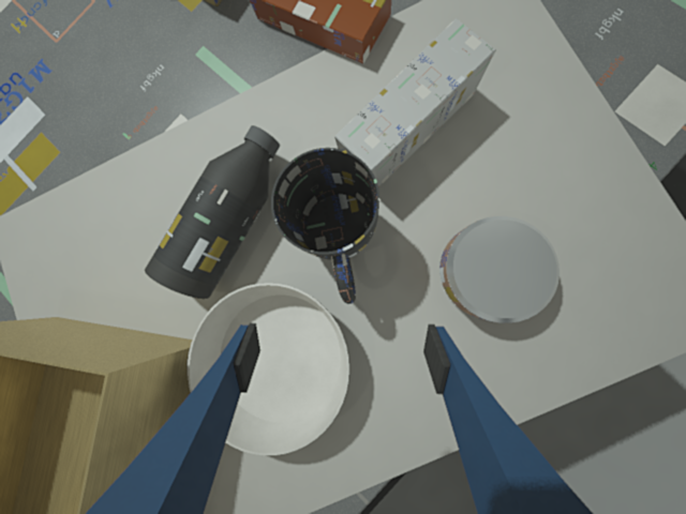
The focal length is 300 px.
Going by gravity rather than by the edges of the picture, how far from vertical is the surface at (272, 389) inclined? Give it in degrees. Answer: 90
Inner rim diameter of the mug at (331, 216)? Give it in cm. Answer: 7.1
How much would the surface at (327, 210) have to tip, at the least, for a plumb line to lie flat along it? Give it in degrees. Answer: 90
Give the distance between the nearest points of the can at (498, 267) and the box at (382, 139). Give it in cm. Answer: 8.2
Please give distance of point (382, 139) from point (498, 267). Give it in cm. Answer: 13.5
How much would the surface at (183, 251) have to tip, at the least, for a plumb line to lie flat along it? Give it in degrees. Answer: 77
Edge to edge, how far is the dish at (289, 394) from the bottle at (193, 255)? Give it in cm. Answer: 1.5
